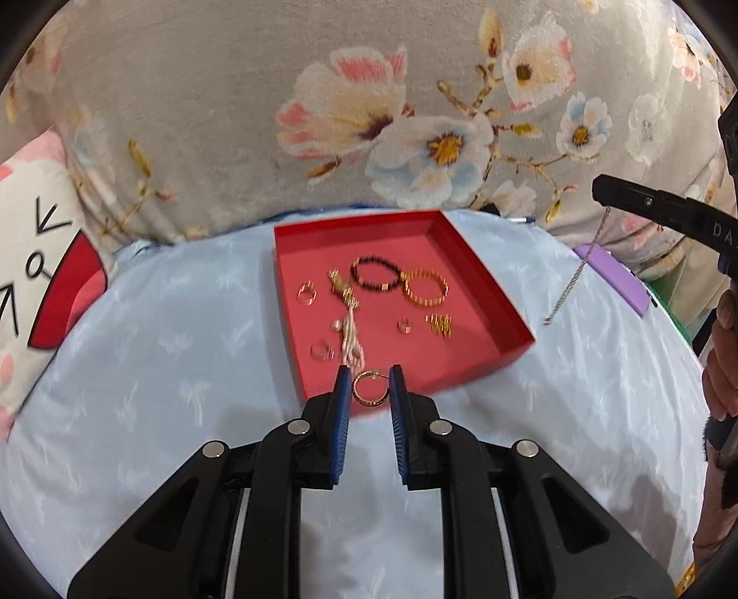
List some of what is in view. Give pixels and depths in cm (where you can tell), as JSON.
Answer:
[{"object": "red tray", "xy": [484, 285], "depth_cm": 33.7}, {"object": "gold hoop", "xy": [369, 389]}, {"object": "dangling chain", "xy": [576, 276]}]

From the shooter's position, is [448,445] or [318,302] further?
[318,302]

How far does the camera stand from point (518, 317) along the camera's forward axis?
28.7 cm

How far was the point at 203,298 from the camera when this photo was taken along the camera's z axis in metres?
0.316

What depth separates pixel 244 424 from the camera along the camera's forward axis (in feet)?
0.730

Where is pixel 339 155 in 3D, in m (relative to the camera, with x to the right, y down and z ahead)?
(-0.045, -0.216, 0.385)

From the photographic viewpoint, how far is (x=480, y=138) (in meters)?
0.392

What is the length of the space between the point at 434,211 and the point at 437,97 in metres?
0.176

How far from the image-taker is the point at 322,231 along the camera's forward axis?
1.205 feet

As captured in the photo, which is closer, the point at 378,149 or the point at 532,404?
the point at 532,404

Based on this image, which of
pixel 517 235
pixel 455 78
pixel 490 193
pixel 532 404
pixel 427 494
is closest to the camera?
pixel 427 494

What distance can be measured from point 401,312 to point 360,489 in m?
0.201

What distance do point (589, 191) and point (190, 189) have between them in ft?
2.634

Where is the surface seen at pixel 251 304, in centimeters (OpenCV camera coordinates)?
(-14.2, 0.6, 32.3)

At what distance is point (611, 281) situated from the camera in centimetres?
48.2

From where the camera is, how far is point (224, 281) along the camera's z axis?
0.338 meters

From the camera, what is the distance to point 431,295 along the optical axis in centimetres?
35.5

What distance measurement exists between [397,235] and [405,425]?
36.3cm
